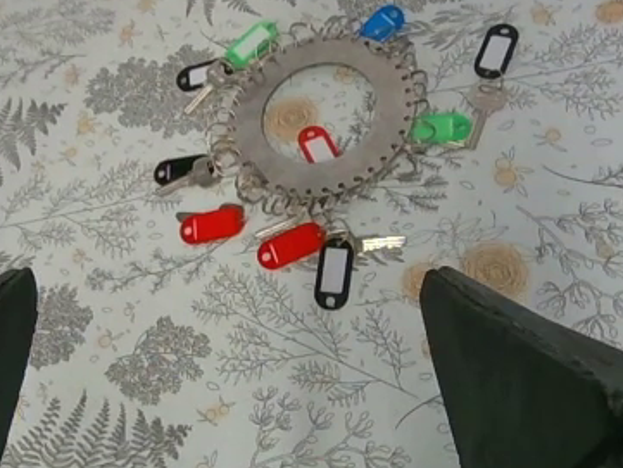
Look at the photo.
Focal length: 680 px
camera depth of pixel (135, 351) (centimetres) = 45.7
depth of pixel (119, 111) (centimetres) = 54.4
depth of pixel (466, 391) (centimetres) = 12.9
pixel (601, 109) z distance from camera (centimetres) = 45.8
